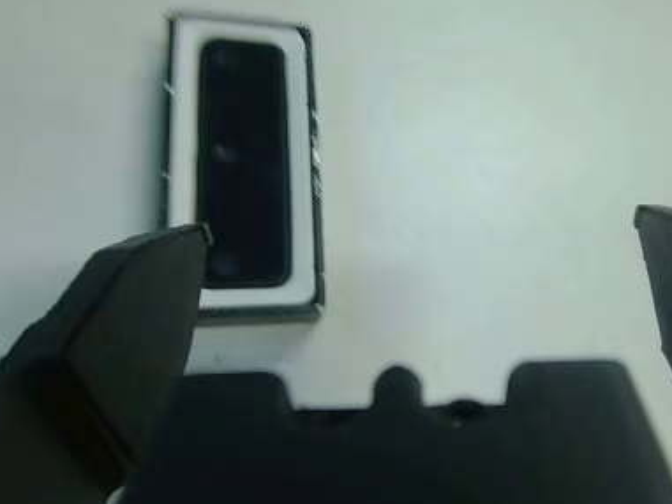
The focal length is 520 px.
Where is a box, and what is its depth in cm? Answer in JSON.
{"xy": [244, 43], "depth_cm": 19.2}
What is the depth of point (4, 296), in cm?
16.6
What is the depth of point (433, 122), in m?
0.23
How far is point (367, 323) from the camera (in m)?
0.20
